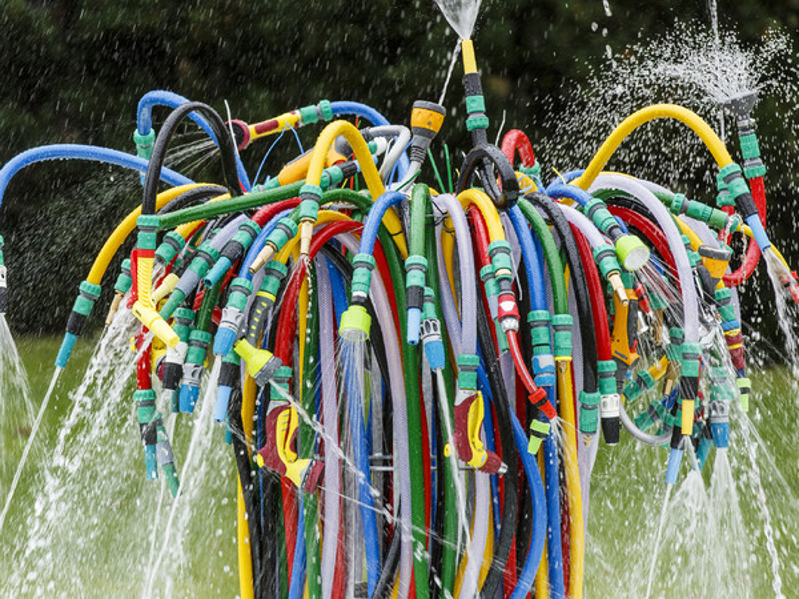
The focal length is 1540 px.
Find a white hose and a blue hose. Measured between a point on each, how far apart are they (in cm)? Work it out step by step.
White hose: pixel (671, 240), depth ≈ 294.1 cm
Blue hose: pixel (549, 439), depth ≈ 302.9 cm
Gap across the image ≈ 45.0 cm
Depth gap = 302.9 - 294.1 = 8.8 cm
Distance = sqrt(gap across the image^2 + depth gap^2) = sqrt(45.0^2 + 8.8^2) = 45.9 cm
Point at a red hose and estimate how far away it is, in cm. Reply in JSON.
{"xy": [594, 296], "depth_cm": 297.9}
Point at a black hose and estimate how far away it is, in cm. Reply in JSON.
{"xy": [578, 286], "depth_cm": 295.7}
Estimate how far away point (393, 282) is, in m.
3.033
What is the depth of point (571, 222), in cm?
303.0
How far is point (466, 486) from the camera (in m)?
3.065
